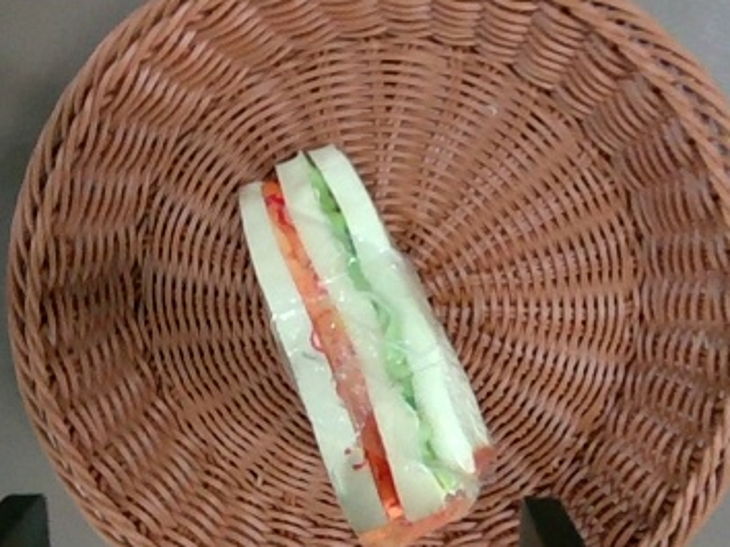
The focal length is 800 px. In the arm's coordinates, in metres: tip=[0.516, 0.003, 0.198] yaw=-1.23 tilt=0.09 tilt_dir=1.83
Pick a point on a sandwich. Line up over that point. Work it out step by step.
Sandwich: at (357, 360)
Where the gripper would land: (338, 362)
Gap right in the picture ≈ 0.007 m
Gap up in the picture ≈ 0.001 m
Picture right, in the arm's axes = (cos(yaw), sin(yaw)) = (cos(-1.23), sin(-1.23)) = (0.334, -0.942)
Picture up, in the arm's axes = (-sin(yaw), cos(yaw)) = (0.942, 0.334)
Move = gap right * picture right + gap up * picture up = 0.007 * (0.334, -0.942) + 0.001 * (0.942, 0.334) = (0.003, -0.006) m
Goal = tip + move = (0.516, 0.003) + (0.003, -0.006) = (0.519, -0.003) m
Length of the move = sqrt(0.003^2 + (-0.006)^2) = 0.007 m
Lined up before the move (within 0.02 m)? 0.007 < 0.02, so yes
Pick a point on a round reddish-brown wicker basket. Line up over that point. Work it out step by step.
Round reddish-brown wicker basket: at (594, 242)
Where the gripper would land: (338, 362)
Gap right in the picture ≈ 0.099 m
Gap up in the picture ≈ 0.028 m
Picture right, in the arm's axes = (cos(yaw), sin(yaw)) = (cos(-1.23), sin(-1.23)) = (0.334, -0.942)
Picture up, in the arm's axes = (-sin(yaw), cos(yaw)) = (0.942, 0.334)
Move = gap right * picture right + gap up * picture up = 0.099 * (0.334, -0.942) + 0.028 * (0.942, 0.334) = (0.059, -0.084) m
Goal = tip + move = (0.516, 0.003) + (0.059, -0.084) = (0.575, -0.081) m
Length of the move = sqrt(0.059^2 + (-0.084)^2) = 0.103 m
Lined up before the move (within 0.02 m)? 0.103 >= 0.02, so no
